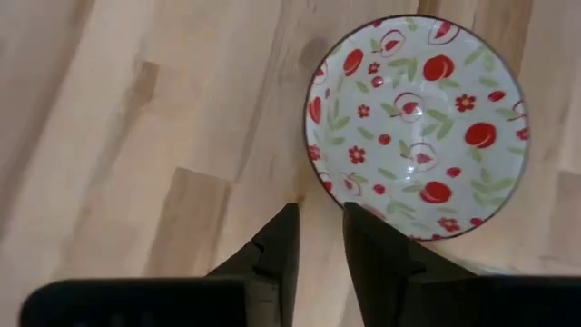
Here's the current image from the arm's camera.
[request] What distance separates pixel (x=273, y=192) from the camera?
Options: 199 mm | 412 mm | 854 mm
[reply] 199 mm
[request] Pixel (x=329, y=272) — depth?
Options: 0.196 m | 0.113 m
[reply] 0.196 m
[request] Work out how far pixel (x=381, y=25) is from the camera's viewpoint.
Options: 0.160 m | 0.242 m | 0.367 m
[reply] 0.160 m
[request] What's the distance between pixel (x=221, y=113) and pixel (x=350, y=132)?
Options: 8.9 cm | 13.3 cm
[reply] 8.9 cm
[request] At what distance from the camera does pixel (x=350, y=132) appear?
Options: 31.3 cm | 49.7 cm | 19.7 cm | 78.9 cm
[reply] 19.7 cm
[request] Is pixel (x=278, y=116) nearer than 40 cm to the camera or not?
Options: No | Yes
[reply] Yes
